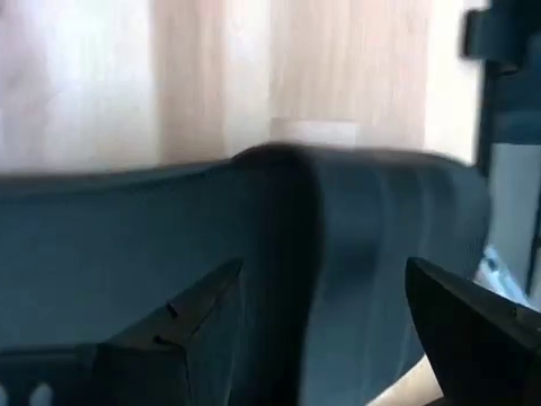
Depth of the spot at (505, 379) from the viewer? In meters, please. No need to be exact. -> approximately 0.06 m
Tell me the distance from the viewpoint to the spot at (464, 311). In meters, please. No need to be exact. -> approximately 0.07 m
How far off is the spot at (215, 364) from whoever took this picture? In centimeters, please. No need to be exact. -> approximately 8 cm
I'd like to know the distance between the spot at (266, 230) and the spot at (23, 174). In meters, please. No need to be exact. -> approximately 0.09 m
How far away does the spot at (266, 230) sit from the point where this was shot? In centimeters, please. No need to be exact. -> approximately 15 cm
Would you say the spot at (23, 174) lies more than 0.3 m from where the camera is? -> no
